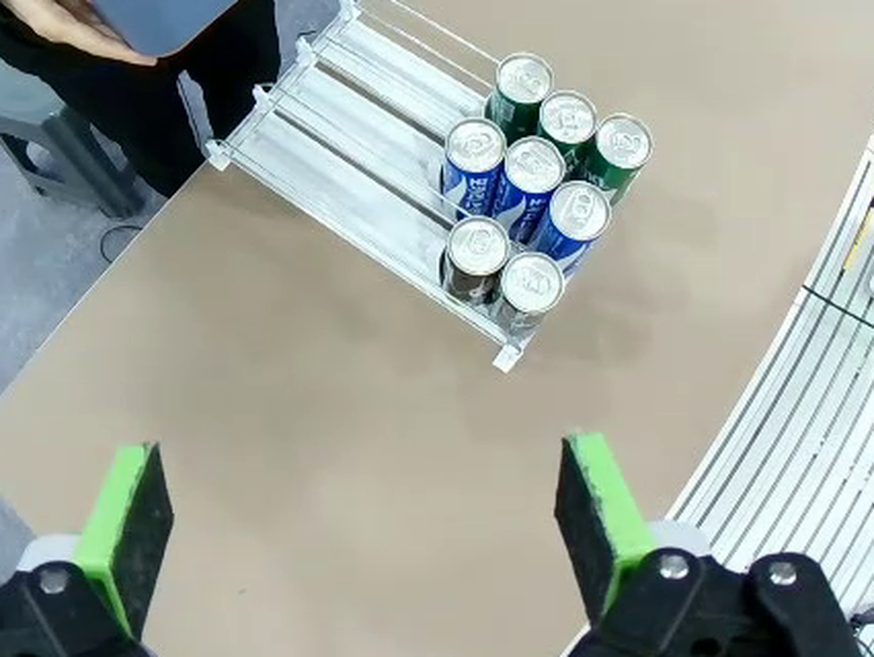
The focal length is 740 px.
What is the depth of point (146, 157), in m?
1.11
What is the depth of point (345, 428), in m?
0.68
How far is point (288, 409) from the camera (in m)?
0.69
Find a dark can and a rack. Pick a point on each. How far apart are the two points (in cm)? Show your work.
Dark can: at (477, 249), depth ≈ 60.2 cm
Rack: at (345, 136), depth ≈ 77.4 cm
Offset in the image plane ≈ 15.9 cm
Depth offset = 77.4 - 60.2 = 17.2 cm
Distance = sqrt(offset in the image plane^2 + depth offset^2) = sqrt(15.9^2 + 17.2^2) = 23.4 cm
